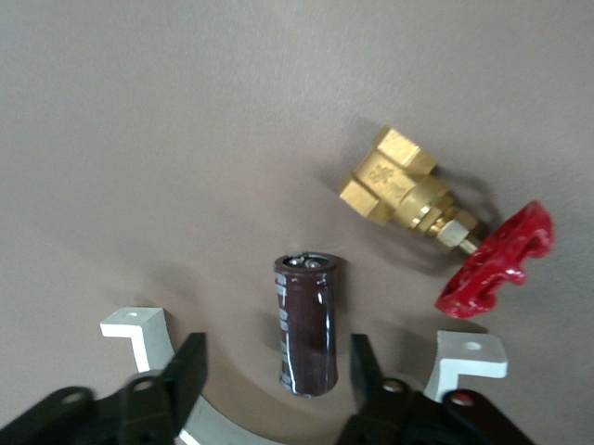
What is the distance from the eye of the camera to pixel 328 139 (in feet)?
0.540

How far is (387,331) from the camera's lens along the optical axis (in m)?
0.178

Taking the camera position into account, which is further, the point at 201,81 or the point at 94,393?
the point at 94,393

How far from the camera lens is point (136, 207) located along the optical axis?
198 mm

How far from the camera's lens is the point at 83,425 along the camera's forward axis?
0.335 ft

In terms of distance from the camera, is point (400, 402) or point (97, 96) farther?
point (97, 96)

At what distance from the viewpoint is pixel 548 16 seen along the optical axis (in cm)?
13.4

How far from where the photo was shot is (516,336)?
6.41 inches

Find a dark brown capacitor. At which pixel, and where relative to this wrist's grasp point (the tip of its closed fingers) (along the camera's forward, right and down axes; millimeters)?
(307, 324), offset (-6, 14, -19)

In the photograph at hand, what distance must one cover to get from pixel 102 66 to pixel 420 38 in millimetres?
157

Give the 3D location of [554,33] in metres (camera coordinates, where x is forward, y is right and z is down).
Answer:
(0.135, 0.096, -0.073)

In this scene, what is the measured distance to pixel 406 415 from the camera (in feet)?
0.328

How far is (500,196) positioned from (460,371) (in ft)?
0.247

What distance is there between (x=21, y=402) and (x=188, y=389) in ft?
0.697

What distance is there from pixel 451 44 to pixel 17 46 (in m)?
0.222

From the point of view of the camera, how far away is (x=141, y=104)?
0.184 metres

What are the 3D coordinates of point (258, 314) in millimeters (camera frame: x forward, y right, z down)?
(195, -22, 48)

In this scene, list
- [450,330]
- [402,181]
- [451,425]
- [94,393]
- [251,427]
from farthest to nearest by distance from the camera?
[94,393]
[251,427]
[450,330]
[402,181]
[451,425]
